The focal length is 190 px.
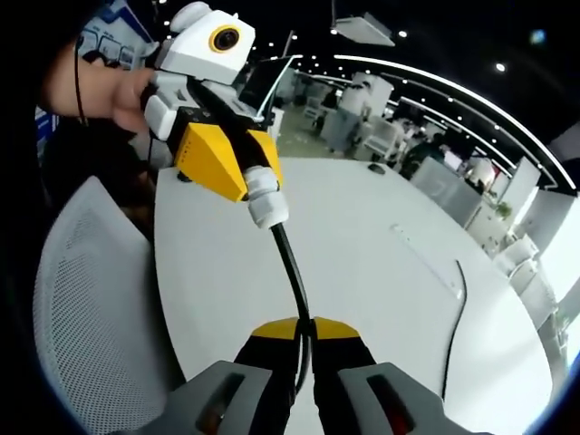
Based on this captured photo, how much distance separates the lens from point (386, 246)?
450 millimetres

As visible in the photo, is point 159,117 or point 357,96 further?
point 357,96

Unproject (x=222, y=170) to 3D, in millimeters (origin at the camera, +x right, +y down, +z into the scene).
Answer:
(-36, -26, 83)

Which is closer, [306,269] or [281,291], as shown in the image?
[281,291]

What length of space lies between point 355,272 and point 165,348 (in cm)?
36.0

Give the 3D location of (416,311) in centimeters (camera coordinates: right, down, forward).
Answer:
(24.1, 17.6, 31.1)

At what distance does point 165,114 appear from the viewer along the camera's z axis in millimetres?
75

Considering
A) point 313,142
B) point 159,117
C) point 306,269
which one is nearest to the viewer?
point 159,117

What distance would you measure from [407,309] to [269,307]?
10.55 inches

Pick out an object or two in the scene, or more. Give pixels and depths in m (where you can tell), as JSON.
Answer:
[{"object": "cable", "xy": [290, 262]}, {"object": "gland", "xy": [267, 201], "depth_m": 0.090}, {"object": "grey mesh chair", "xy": [82, 299]}]

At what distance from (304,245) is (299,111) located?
4865mm

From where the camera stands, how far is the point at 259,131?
0.12 meters

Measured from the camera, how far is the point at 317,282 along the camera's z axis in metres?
0.32

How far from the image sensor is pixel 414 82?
3.26 meters

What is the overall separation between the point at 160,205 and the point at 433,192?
4.032 feet

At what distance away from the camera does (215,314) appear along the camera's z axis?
233 mm

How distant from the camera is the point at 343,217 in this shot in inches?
19.78

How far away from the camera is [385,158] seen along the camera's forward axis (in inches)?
101.99
